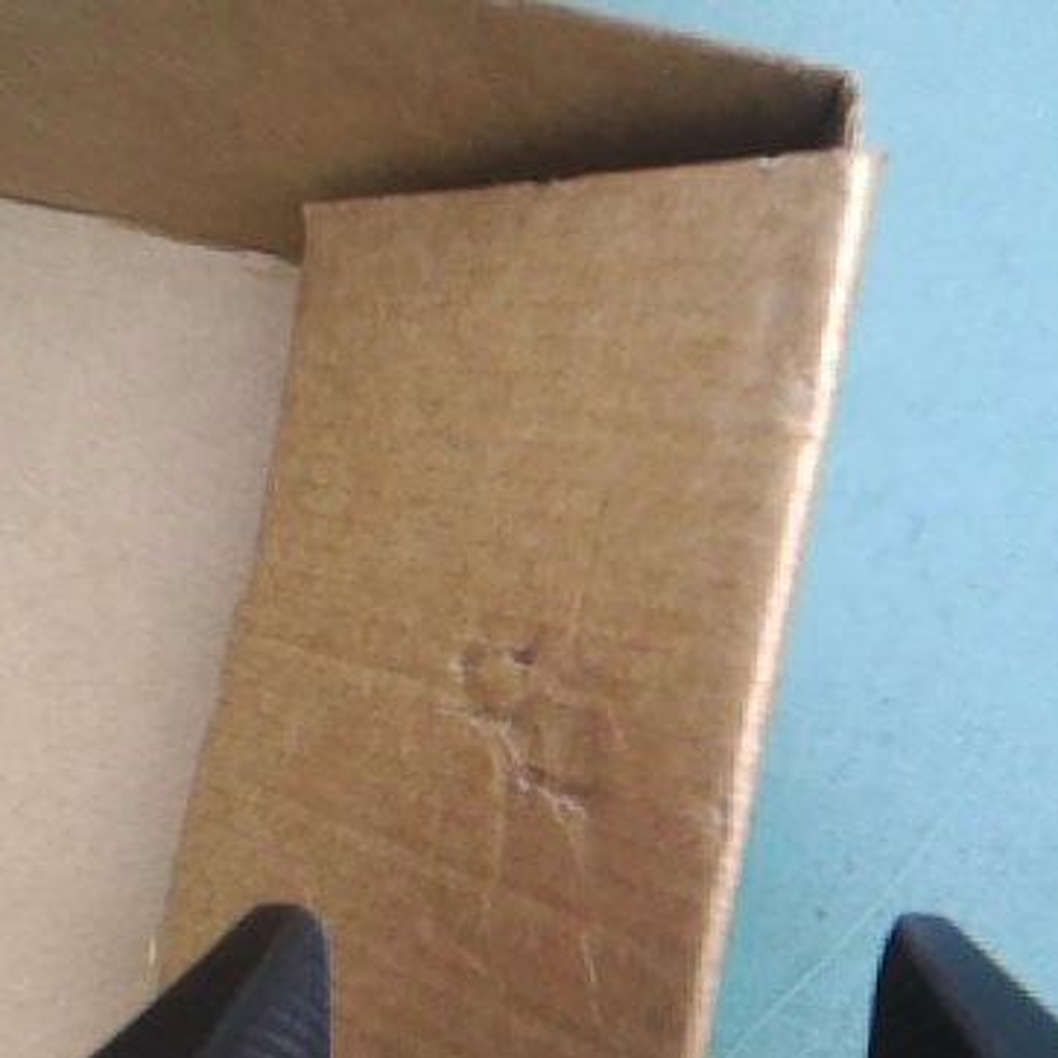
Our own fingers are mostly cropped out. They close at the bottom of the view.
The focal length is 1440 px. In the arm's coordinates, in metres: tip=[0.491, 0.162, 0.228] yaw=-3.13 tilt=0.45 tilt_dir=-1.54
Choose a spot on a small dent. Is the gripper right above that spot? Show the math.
Small dent: at (530, 720)
Going straight down, the gripper lands at: (594, 946)
Error right in the picture ≈ -0.009 m
Error up in the picture ≈ 0.027 m
Picture right, in the arm's axes = (cos(yaw), sin(yaw)) = (cos(-3.13), sin(-3.13)) = (-1.000, -0.012)
Picture up, in the arm's axes = (-sin(yaw), cos(yaw)) = (0.012, -1.000)
Move = error right × picture right + error up × picture up = -0.009 × (-1.000, -0.012) + 0.027 × (0.012, -1.000) = (0.009, -0.027) m
Goal = tip + move = (0.491, 0.162) + (0.009, -0.027) = (0.500, 0.135) m
Distance to move = √(0.009² + (-0.027)²) = 0.028 m
Lined up (within 0.02 m)? 0.028 ≥ 0.02, so no
